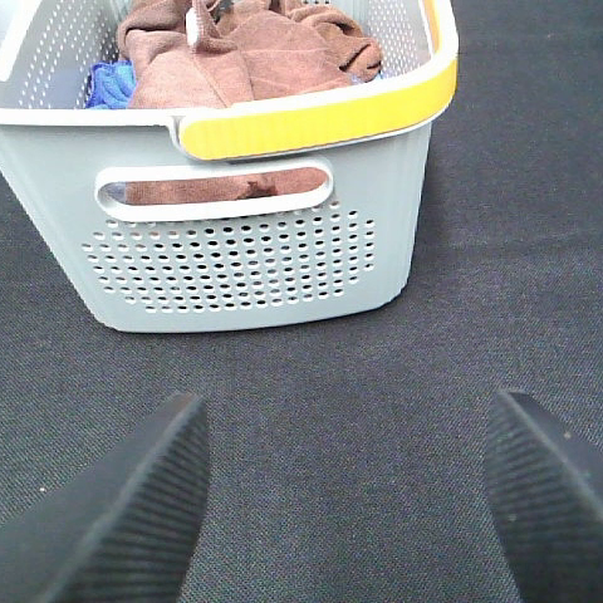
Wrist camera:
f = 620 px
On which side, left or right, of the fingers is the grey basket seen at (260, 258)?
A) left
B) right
A)
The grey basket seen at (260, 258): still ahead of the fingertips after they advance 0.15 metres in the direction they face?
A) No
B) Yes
B)
